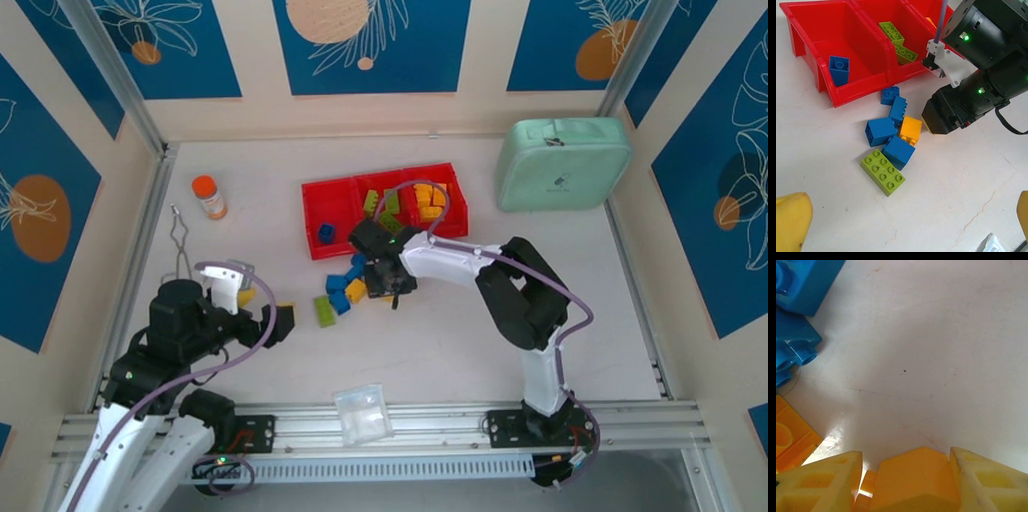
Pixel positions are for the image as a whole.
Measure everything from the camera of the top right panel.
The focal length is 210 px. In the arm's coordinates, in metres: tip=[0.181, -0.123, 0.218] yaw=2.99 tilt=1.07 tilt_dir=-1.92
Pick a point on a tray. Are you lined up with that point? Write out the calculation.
Tray: pixel (853, 91)
Spot straight below the gripper: (860, 240)
Error right in the image ≈ -0.040 m
Error up in the image ≈ 0.205 m
Image right, in the arm's axes = (cos(yaw), sin(yaw)) = (cos(2.99), sin(2.99)) = (-0.989, 0.151)
Image up, in the arm's axes = (-sin(yaw), cos(yaw)) = (-0.151, -0.989)
Move = error right × image right + error up × image up = -0.040 × (-0.989, 0.151) + 0.205 × (-0.151, -0.989) = (0.009, -0.209) m
Goal = tip + move = (0.181, -0.123) + (0.009, -0.209) = (0.190, -0.332) m
Distance to move = √(0.009² + (-0.209)²) = 0.209 m
Lined up (within 0.02 m)? 0.209 ≥ 0.02, so no
